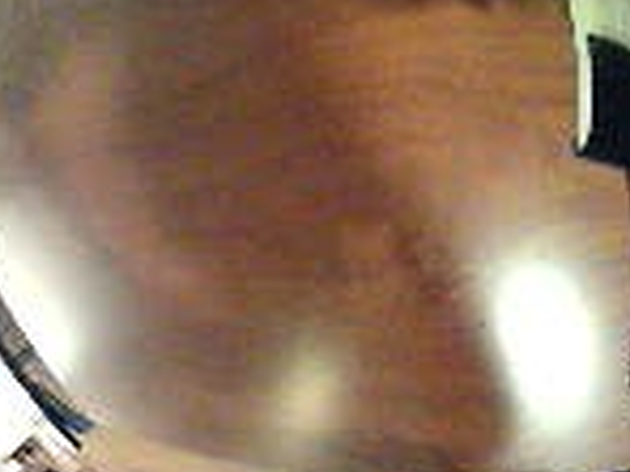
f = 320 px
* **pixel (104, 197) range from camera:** 14.3 centimeters
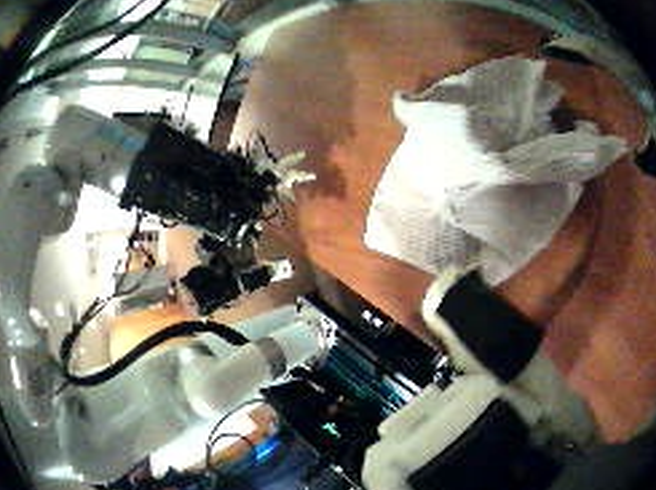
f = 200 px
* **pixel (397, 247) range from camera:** 28.1 centimeters
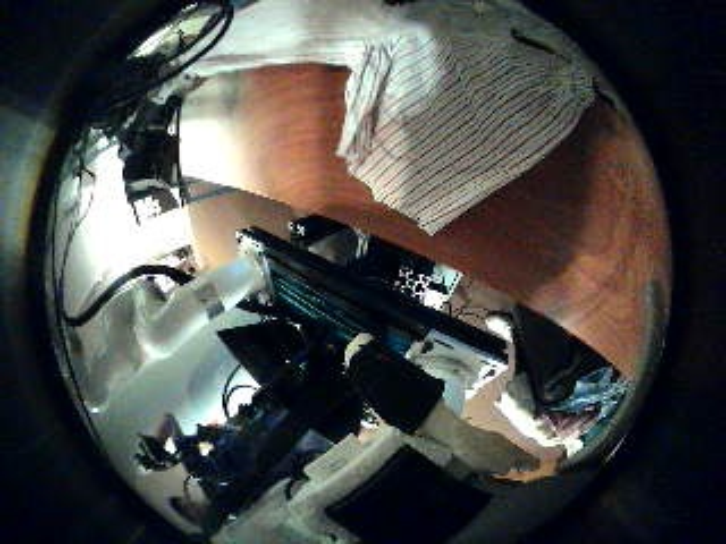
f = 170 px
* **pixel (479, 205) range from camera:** 8.8 centimeters
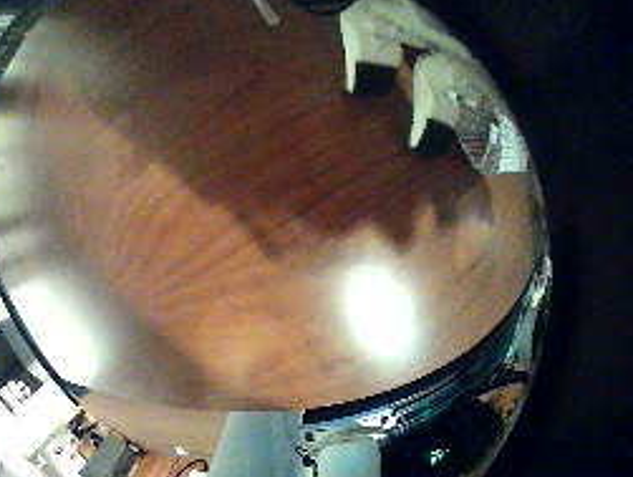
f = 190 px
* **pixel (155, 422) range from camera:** 86.9 centimeters
